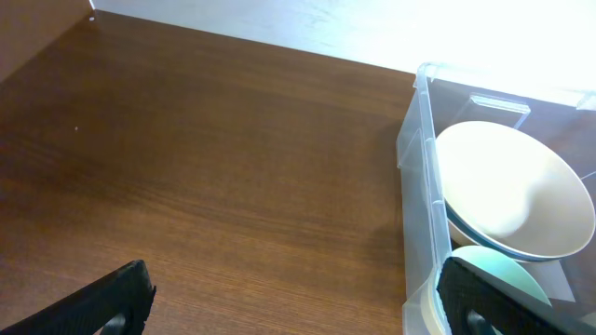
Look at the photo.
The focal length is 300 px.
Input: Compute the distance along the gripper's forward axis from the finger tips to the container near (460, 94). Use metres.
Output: Approximately 0.372 metres
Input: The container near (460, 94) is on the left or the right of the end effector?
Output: Right
